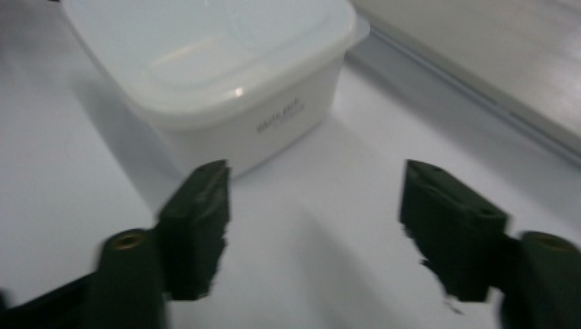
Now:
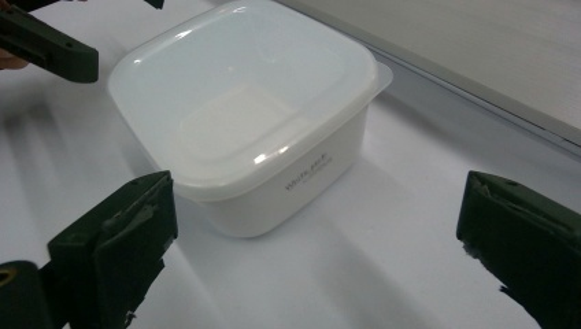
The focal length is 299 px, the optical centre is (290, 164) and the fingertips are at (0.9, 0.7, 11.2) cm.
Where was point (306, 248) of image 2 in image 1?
[273, 203]
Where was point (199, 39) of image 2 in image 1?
out of view
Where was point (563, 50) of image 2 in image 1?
[518, 34]
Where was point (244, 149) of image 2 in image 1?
[213, 79]
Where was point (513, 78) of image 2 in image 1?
[473, 54]
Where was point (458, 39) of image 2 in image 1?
[428, 12]
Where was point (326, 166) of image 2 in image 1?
[298, 114]
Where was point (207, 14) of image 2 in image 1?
out of view
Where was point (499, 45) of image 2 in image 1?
[464, 23]
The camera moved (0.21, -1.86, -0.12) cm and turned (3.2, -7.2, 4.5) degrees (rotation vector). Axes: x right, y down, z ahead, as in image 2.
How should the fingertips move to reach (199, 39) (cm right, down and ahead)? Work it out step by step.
Same point in image 1: out of view, so can't triangulate
Depth ≈ 17.0 cm
Right of the camera = (x − centre x) × depth / focal length = (199 − 290) × 17.0 / 299 = -5.2 cm
Down from the camera = (y − centre y) × depth / focal length = (39 − 164) × 17.0 / 299 = -7.1 cm
From the fingertips = (right, down, depth) − fingertips = (-5.2, -7.1, 17.0) − (0.9, 0.7, 11.2) = (-6.1, -7.8, 5.8) cm
Would the fingertips close on that exact spot? no
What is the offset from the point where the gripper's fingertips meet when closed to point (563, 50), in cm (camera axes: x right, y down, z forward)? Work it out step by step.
Same point in image 1: (518, 34)
Lens distortion: small
Without the rotation = (518, 34) rotated by (-3.2, 7.2, -4.5) degrees = (565, 20)
Parallax in y = 20 − 50 = -30 px
Pixels from centre = 20 − 164 = -144 px
Depth = (focal length × move down − pixels from centre × move ahead) / parallax = (299 × (-1.86) − (-144) × (-0.12)) / (-30) = (-556.14 − 17.28) / (-30) = -573.42 / (-30) = 19.1 cm
Right of the camera ≈ 17.6 cm
Down from the camera ≈ -7.4 cm
From the fingertips = (right, down, depth) − fingertips = (17.6, -7.4, 19.1) − (0.9, 0.7, 11.2) = (16.7, -8.1, 7.9) cm
Would the fingertips close on that exact spot? no
